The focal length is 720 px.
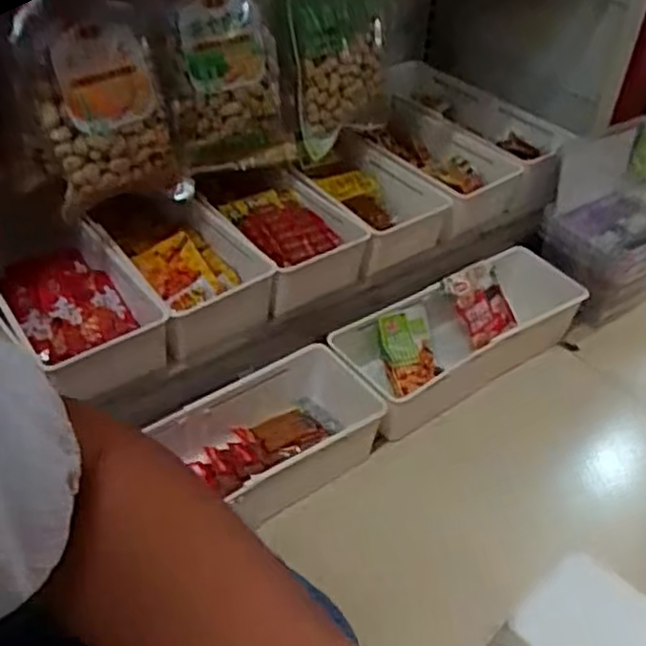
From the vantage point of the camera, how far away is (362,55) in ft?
2.992

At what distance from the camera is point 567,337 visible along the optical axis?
1.080 metres

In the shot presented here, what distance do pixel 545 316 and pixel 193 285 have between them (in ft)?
1.601

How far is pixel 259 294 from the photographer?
820mm

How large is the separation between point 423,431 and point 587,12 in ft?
2.348

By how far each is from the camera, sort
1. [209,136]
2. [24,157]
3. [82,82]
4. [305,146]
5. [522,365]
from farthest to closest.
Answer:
[522,365] > [305,146] > [209,136] > [24,157] > [82,82]

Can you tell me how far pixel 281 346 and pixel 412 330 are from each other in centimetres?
22.5

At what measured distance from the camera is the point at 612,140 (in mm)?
1125

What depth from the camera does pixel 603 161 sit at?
3.466ft

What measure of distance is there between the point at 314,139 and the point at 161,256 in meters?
0.251

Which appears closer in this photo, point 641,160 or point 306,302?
point 306,302

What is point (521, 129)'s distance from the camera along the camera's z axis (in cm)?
122.3

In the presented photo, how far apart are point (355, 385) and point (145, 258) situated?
297mm

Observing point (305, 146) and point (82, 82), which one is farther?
point (305, 146)

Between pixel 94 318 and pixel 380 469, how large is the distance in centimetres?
39.7

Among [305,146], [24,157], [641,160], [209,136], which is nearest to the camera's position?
[24,157]

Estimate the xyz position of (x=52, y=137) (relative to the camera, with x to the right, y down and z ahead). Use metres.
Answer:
(-0.258, -0.177, 0.694)

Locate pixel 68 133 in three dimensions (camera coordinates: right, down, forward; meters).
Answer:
(-0.246, -0.183, 0.700)

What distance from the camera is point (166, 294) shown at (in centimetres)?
84.0

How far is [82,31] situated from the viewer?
0.654m

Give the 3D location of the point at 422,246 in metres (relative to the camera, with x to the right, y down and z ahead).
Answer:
(0.135, -0.104, 0.977)

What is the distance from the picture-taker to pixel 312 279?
86.1 cm

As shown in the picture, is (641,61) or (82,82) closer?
(82,82)
